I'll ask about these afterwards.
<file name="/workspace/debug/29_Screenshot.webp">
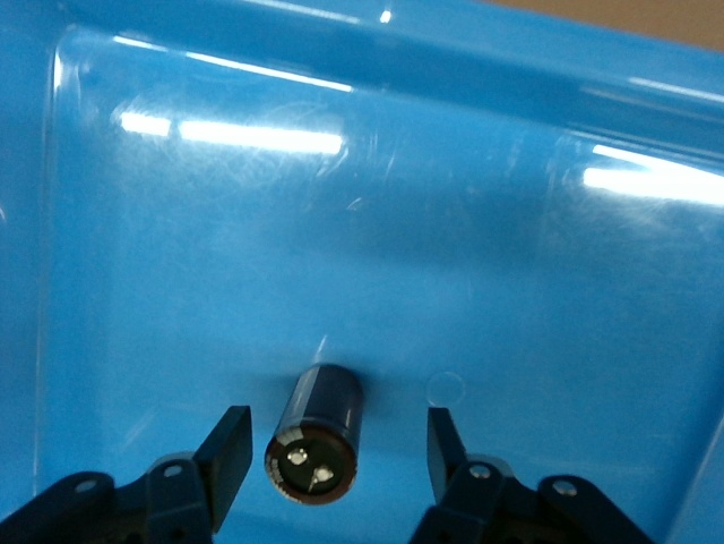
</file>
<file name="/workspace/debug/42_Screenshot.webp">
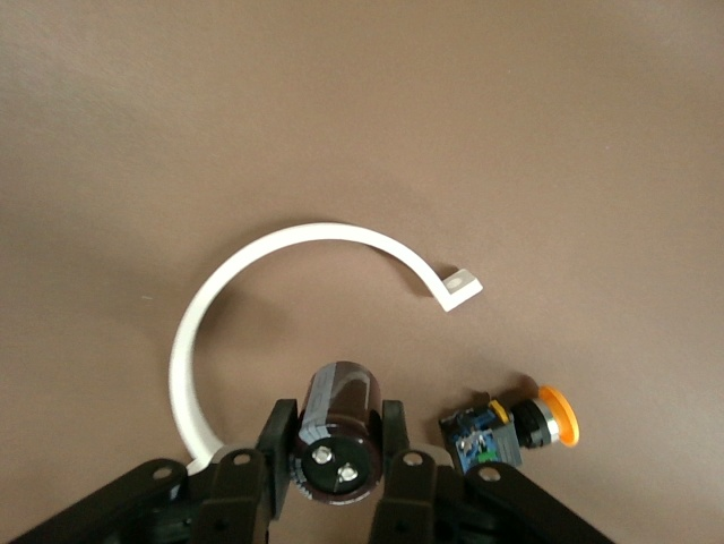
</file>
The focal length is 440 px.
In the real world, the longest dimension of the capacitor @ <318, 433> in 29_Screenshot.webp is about 5.1 cm.
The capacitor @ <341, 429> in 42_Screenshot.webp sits 12.9 cm from the camera.
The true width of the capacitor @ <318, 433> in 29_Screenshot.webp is 2.8 cm.
